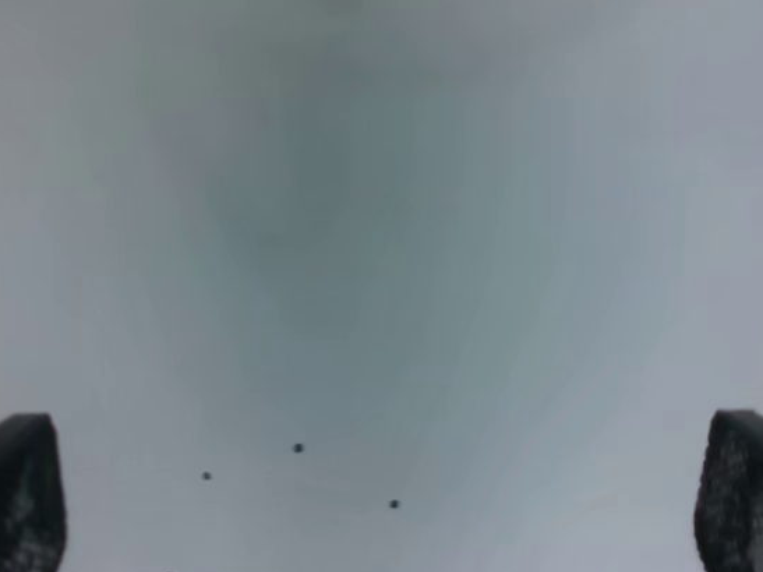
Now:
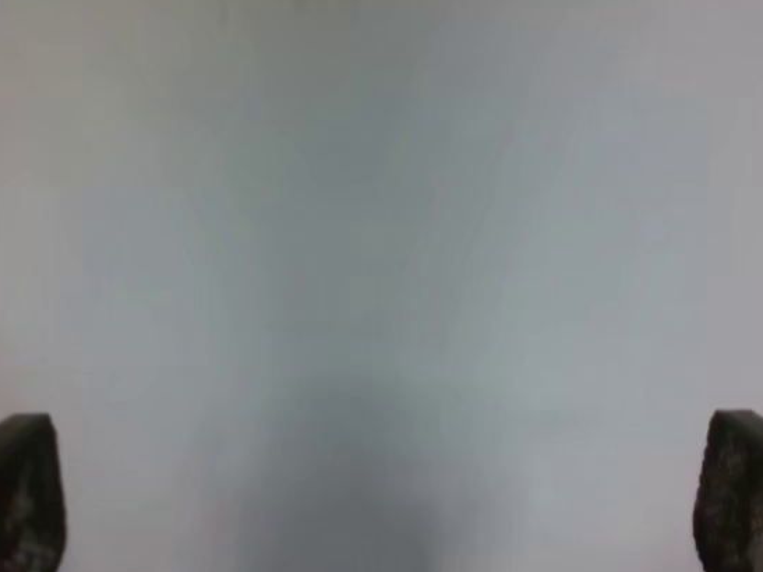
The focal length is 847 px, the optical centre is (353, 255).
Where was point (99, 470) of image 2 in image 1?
out of view
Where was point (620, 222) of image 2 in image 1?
out of view
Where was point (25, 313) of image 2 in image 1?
out of view
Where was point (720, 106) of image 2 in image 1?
out of view
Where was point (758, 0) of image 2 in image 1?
out of view
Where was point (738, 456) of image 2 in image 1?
on the gripper
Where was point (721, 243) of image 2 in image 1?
out of view
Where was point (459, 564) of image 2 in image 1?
out of view
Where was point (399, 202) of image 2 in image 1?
out of view
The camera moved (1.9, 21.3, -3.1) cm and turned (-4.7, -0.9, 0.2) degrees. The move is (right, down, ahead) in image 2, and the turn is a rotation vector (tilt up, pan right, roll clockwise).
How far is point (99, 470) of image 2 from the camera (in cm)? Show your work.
In image 1: out of view, so can't triangulate
Estimated depth ≈ 35.7 cm
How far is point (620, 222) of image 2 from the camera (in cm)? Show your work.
In image 1: out of view, so can't triangulate
Estimated depth ≈ 33.6 cm
